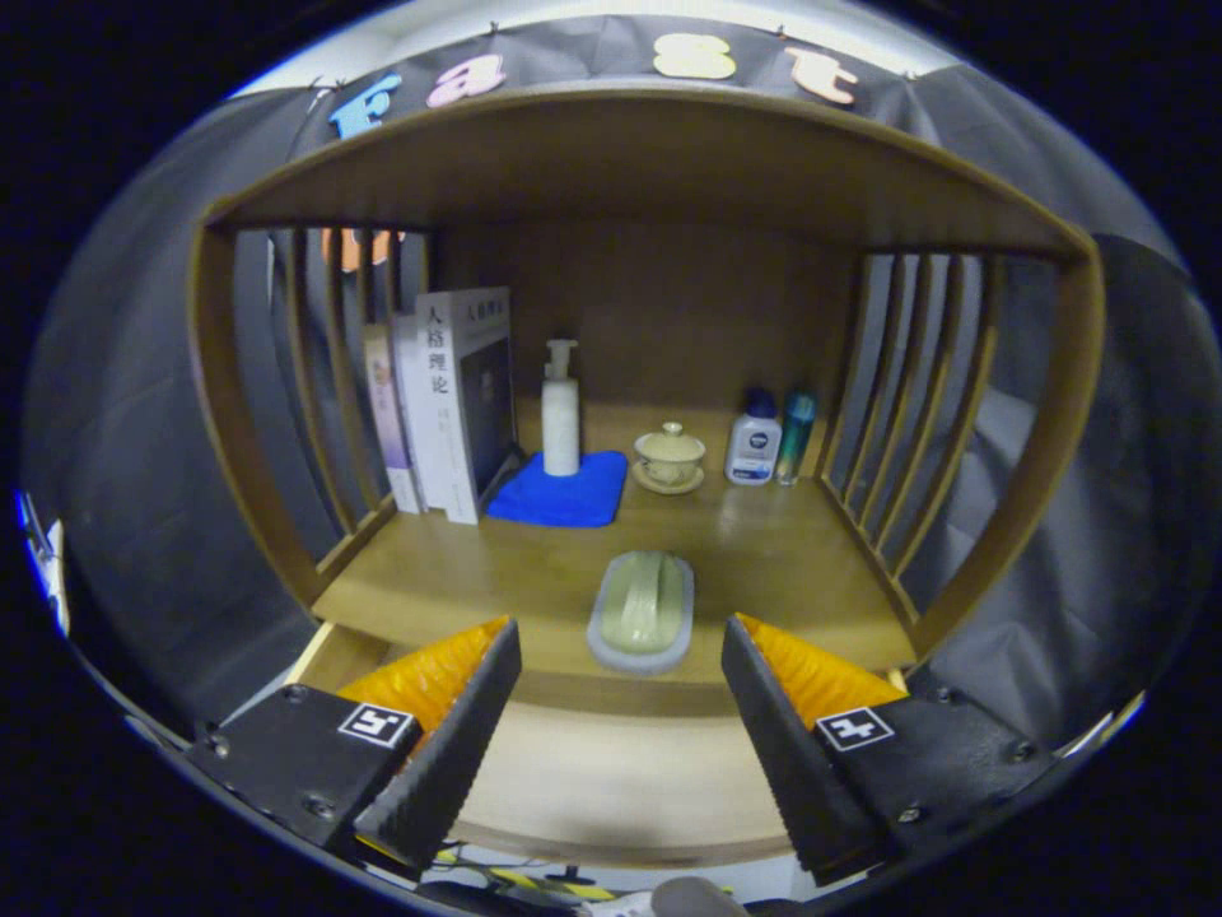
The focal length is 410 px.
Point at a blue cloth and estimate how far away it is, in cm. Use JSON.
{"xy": [559, 489], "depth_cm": 46.8}
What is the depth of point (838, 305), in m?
0.43
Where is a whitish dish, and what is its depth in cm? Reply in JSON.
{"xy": [670, 462], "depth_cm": 46.5}
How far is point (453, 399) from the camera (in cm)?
34.6
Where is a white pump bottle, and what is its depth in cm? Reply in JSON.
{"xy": [559, 414], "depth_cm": 48.0}
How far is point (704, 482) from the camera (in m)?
0.53
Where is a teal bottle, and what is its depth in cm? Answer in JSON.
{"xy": [797, 432], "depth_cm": 49.6}
